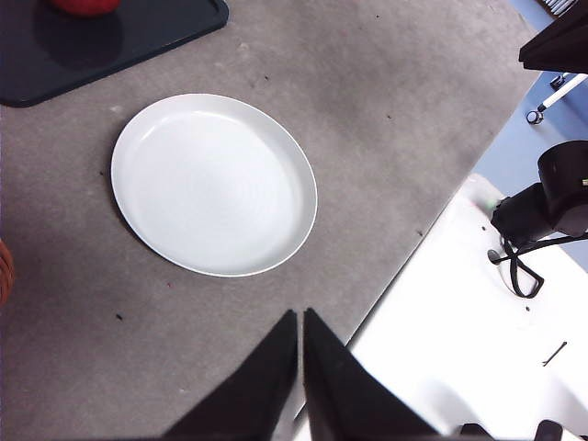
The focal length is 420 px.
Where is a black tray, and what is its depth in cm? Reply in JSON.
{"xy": [53, 52], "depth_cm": 37.6}
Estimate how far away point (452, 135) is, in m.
0.583
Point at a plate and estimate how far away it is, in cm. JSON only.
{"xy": [215, 186], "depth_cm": 39.0}
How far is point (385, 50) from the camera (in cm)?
60.1
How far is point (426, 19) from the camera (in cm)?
68.2
